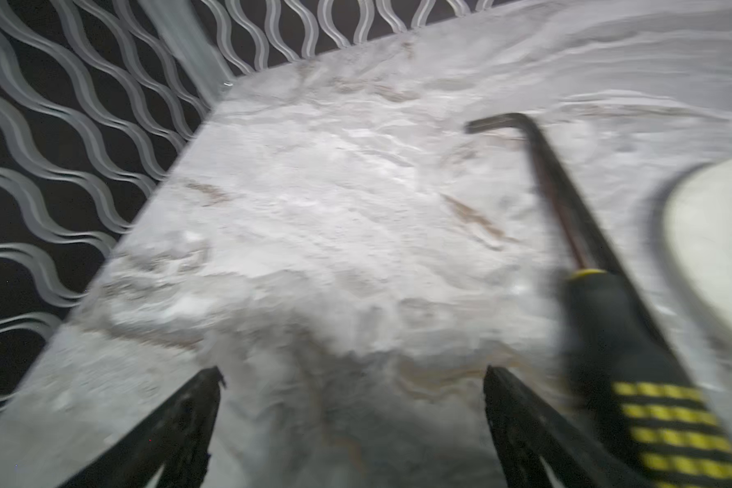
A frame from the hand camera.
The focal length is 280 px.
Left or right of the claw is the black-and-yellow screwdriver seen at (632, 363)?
right
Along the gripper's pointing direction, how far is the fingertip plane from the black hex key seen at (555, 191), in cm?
8.1 centimetres
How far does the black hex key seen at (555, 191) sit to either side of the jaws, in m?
0.111 metres right
